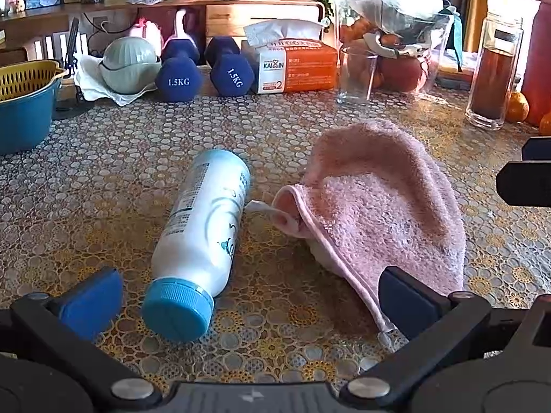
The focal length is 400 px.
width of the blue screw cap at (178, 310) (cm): 3.9
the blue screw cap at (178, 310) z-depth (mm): 206
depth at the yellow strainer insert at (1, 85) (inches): 19.2
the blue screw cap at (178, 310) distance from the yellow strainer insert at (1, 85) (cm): 46.9
